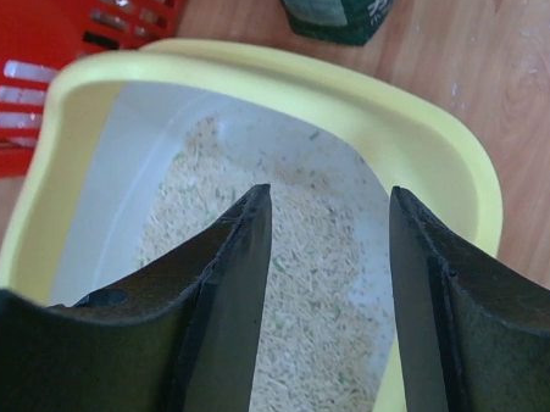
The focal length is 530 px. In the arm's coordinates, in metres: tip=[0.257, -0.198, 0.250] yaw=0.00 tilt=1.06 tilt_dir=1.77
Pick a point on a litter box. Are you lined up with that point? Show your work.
Litter box: at (128, 98)
Where the gripper would land if lowered vertically: (440, 205)
Error right in the image: about -0.202 m
Error up in the image: about 0.072 m
Image right, in the arm's axes = (cos(yaw), sin(yaw)) = (cos(0.00), sin(0.00)) = (1.000, 0.000)
Image up, in the arm's axes = (-sin(yaw), cos(yaw)) = (0.000, 1.000)
Move = error right * image right + error up * image up = -0.202 * (1.000, 0.000) + 0.072 * (0.000, 1.000) = (-0.202, 0.072) m
Goal = tip + move = (0.257, -0.198) + (-0.202, 0.072) = (0.055, -0.126) m
Distance to move = sqrt((-0.202)^2 + 0.072^2) = 0.214 m
Lined up (within 0.02 m)? 0.214 >= 0.02, so no
